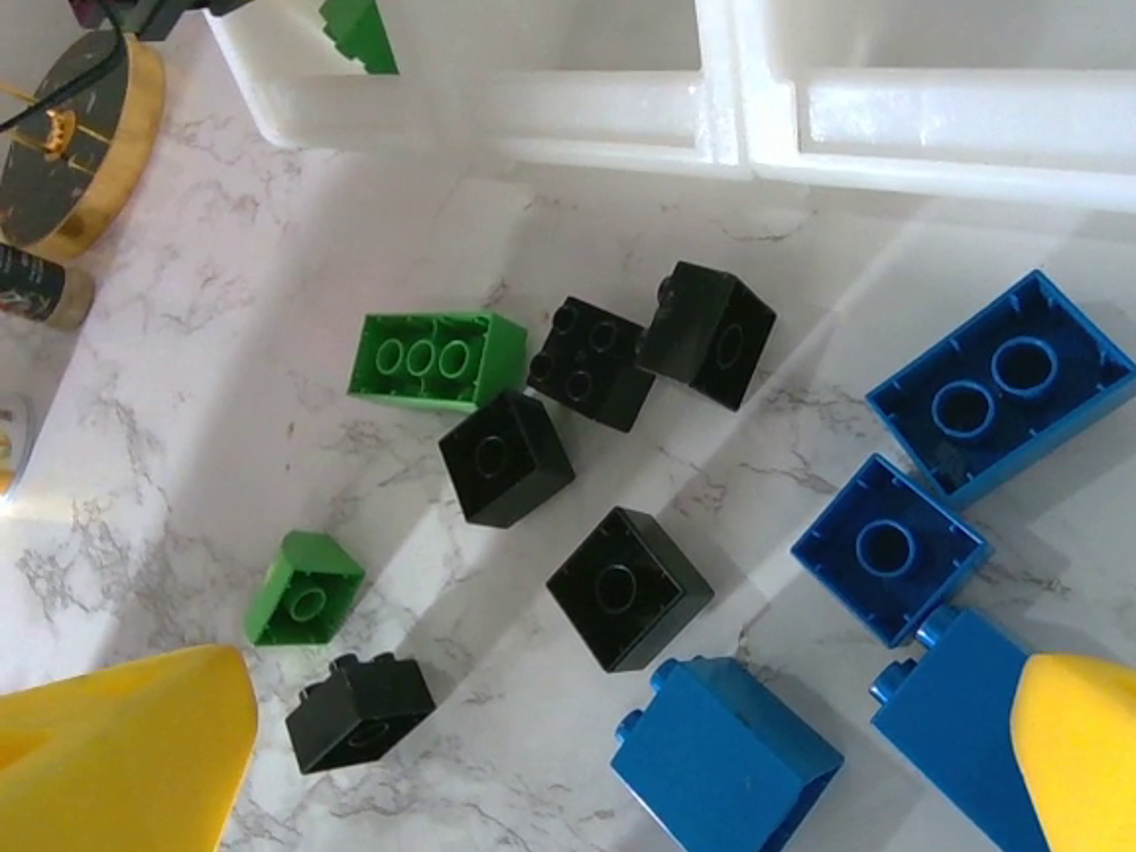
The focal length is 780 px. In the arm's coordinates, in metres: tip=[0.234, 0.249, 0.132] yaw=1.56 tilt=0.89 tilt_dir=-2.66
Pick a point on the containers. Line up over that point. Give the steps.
Containers: at (1026, 122)
Going straight down, the gripper lands at: (882, 673)
Gap right in the image ~ 0.052 m
Gap up in the image ~ 0.114 m
Image right, in the arm's axes = (cos(yaw), sin(yaw)) = (cos(1.56), sin(1.56)) = (0.011, 1.000)
Image up, in the arm's axes = (-sin(yaw), cos(yaw)) = (-1.000, 0.011)
Move = gap right * image right + gap up * image up = 0.052 * (0.011, 1.000) + 0.114 * (-1.000, 0.011) = (-0.113, 0.053) m
New position = tip + move = (0.234, 0.249) + (-0.113, 0.053) = (0.121, 0.302) m
Distance to move = sqrt((-0.113)**2 + 0.053**2) = 0.125 m
Already lined up (within 0.02 m)? 0.125 >= 0.02, so no
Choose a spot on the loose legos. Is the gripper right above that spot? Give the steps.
Loose legos: at (631, 589)
Going straight down, the gripper lands at: (882, 673)
Gap right in the image ~ -0.059 m
Gap up in the image ~ 0.021 m
Image right, in the arm's axes = (cos(yaw), sin(yaw)) = (cos(1.56), sin(1.56)) = (0.011, 1.000)
Image up, in the arm's axes = (-sin(yaw), cos(yaw)) = (-1.000, 0.011)
Move = gap right * image right + gap up * image up = -0.059 * (0.011, 1.000) + 0.021 * (-1.000, 0.011) = (-0.022, -0.059) m
New position = tip + move = (0.234, 0.249) + (-0.022, -0.059) = (0.212, 0.190) m
Distance to move = sqrt((-0.022)**2 + (-0.059)**2) = 0.063 m
Lined up (within 0.02 m)? 0.063 >= 0.02, so no
